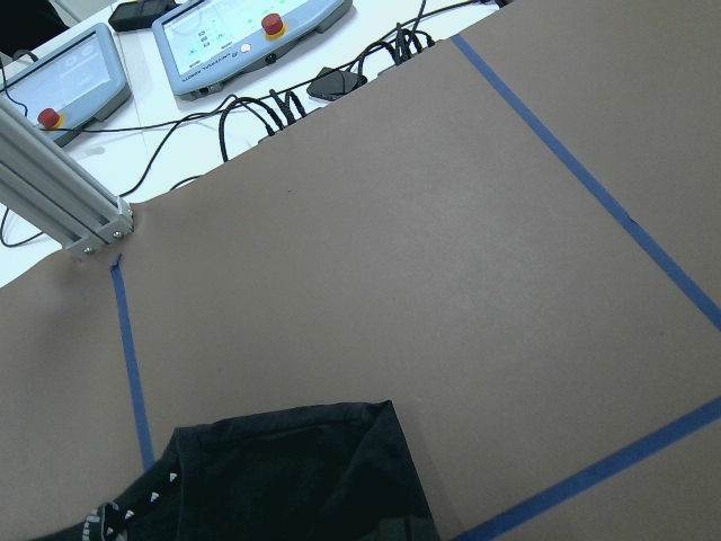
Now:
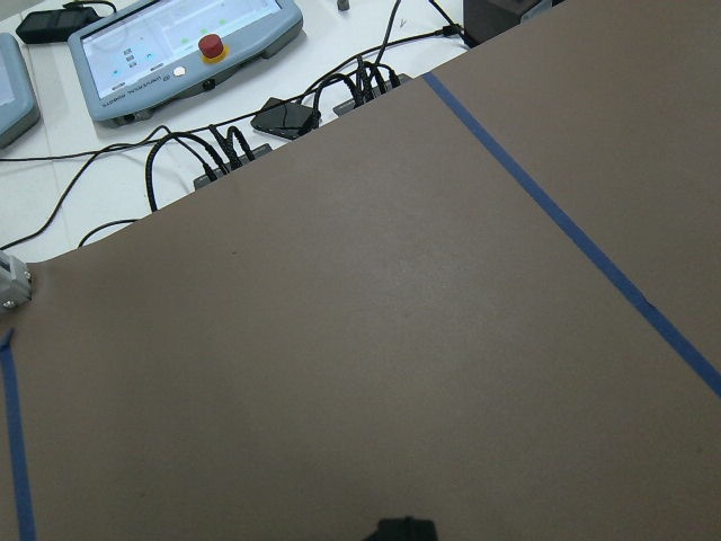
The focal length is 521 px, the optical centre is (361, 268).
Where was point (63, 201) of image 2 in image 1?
[152, 163]
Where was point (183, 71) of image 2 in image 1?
[248, 47]
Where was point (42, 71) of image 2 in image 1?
[131, 54]
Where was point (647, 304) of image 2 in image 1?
[629, 220]
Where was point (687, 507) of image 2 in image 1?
[645, 374]
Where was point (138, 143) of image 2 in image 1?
[212, 112]
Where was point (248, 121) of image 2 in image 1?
[304, 88]
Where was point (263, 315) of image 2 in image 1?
[312, 238]
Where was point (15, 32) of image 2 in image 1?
[108, 21]
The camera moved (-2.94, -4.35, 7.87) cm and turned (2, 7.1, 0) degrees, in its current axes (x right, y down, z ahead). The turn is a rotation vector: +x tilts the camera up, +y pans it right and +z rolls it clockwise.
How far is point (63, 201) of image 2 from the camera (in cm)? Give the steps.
Match in image 1: (152, 163)
Lens distortion: small
Without the rotation = (152, 163) rotated by (-2, -7.1, 0) degrees = (74, 176)
Disparity in y = 176 - 201 = -25 px
Pixels from centre = 176 - 268 = -92 px
Depth = (focal length * move down - pixels from centre * move ahead) / disparity = (521 * (-4.35) - (-92) * 7.87) / (-25) = (-2266.35 - (-724.04)) / (-25) = -1542.31 / (-25) = 61.7 cm
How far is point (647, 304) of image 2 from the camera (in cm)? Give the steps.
Match in image 1: (629, 220)
Lens distortion: small
Without the rotation = (629, 220) rotated by (-2, -7.1, 0) degrees = (551, 240)
Disparity in x = 551 - 647 = -96 px
Pixels from centre = 551 - 361 = 190 px
Depth = (focal length * move right - pixels from centre * move ahead) / disparity = (521 * (-2.94) - 190 * 7.87) / (-96) = (-1531.74 - 1495.3) / (-96) = -3027.04 / (-96) = 31.5 cm
